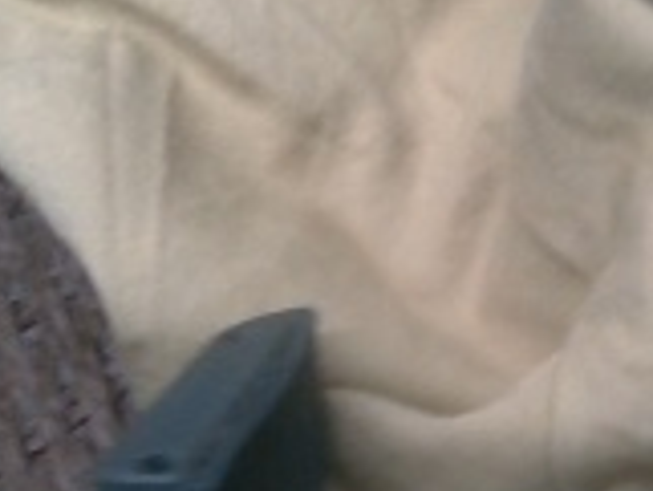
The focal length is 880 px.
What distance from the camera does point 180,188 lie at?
12.8 centimetres

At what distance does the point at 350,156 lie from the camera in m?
0.137

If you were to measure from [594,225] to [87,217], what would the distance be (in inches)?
2.69

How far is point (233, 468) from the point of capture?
0.075 metres

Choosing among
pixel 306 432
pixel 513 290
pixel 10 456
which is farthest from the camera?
pixel 10 456

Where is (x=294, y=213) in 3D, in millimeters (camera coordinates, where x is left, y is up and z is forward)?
(4, 4, 130)

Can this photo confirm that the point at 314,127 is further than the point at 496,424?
Yes

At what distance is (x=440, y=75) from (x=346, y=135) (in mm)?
18

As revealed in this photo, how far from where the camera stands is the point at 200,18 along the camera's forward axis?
136 mm

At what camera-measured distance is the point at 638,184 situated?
3.53 inches

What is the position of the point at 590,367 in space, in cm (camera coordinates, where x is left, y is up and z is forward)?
(-2.8, -1.3, 8.9)

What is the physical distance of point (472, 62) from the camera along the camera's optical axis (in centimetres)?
13.8

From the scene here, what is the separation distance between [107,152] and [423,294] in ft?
0.156

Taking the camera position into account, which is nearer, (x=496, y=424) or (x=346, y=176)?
(x=496, y=424)

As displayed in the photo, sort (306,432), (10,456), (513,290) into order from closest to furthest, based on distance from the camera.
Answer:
(306,432), (513,290), (10,456)

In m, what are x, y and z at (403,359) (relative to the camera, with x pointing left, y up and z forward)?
(-0.011, -0.015, 0.120)

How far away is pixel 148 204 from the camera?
0.126 meters

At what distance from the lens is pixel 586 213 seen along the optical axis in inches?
3.82

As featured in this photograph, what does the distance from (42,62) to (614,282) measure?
0.295 feet

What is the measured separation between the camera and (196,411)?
8.2 cm

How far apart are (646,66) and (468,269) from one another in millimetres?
47

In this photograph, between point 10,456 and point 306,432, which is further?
point 10,456
